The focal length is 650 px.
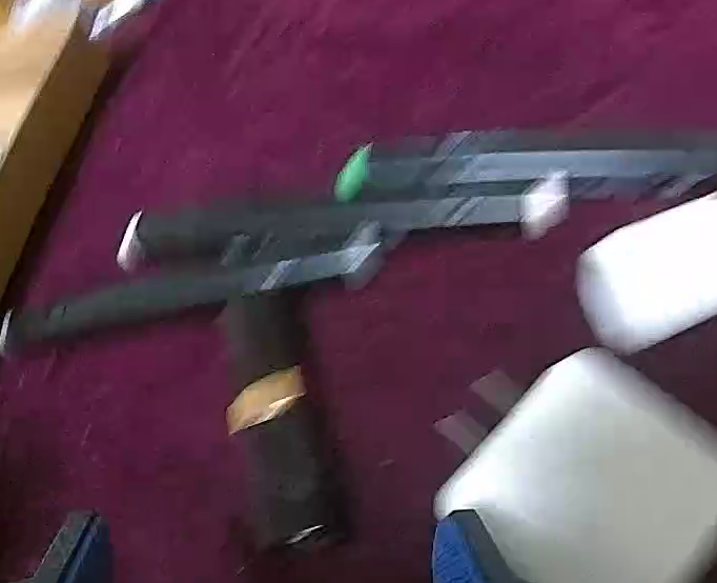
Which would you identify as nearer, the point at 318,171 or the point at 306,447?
the point at 306,447

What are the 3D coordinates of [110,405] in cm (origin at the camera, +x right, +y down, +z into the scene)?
(-8.0, 3.7, 19.8)

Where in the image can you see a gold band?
(268, 401)

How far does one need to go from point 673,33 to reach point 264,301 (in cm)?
17.7

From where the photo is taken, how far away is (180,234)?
0.210 m

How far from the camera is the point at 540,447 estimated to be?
0.401 ft

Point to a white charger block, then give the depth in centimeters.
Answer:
(598, 493), 11.4 centimeters

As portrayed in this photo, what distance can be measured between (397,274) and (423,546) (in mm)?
78

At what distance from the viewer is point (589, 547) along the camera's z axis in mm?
110

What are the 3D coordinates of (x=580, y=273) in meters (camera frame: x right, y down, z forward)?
(0.060, -0.006, 0.168)

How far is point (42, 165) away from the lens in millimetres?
266

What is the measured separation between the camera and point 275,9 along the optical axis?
296mm

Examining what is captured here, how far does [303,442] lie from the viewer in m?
0.154

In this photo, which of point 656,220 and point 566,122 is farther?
point 566,122

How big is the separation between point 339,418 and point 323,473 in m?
0.019

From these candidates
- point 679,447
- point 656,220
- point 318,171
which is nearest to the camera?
point 679,447

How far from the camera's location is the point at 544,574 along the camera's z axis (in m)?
0.110

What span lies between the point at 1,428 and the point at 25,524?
44 mm

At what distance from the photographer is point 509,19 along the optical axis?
9.27 inches
